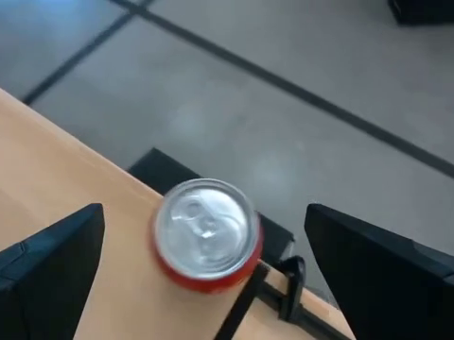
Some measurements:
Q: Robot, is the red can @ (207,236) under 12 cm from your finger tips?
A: yep
